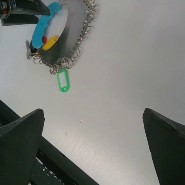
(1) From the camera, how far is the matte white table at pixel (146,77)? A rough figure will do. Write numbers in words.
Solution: Twenty-eight centimetres.
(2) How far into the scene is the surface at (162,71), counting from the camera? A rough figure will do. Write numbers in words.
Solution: Twenty-seven centimetres.
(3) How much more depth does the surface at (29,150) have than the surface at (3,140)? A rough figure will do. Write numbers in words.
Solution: Three centimetres.
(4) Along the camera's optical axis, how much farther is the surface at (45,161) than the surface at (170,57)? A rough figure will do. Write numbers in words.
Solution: Six centimetres.
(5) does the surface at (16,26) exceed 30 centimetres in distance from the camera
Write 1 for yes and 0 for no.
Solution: 1
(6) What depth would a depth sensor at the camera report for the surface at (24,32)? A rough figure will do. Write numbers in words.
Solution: Forty-one centimetres.
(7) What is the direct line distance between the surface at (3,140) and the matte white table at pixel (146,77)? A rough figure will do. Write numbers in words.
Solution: Twenty-four centimetres.
